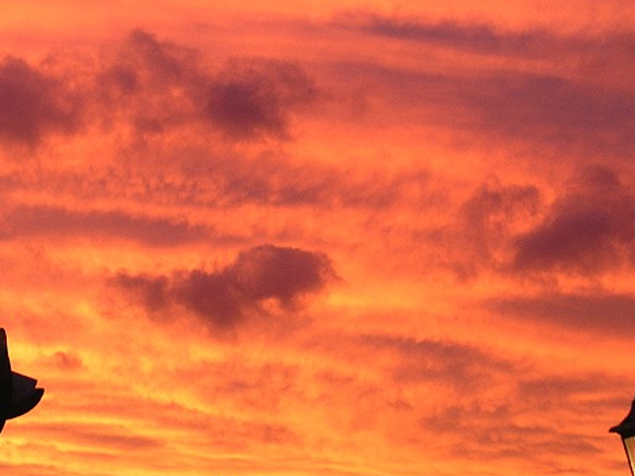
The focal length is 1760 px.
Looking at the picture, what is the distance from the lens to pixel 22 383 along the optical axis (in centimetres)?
1978

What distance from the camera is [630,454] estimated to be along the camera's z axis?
39.5 feet

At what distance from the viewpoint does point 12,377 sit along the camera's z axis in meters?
19.7

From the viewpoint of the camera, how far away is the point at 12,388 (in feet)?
64.4

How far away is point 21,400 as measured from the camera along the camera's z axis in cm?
1973

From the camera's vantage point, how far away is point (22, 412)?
1991 centimetres
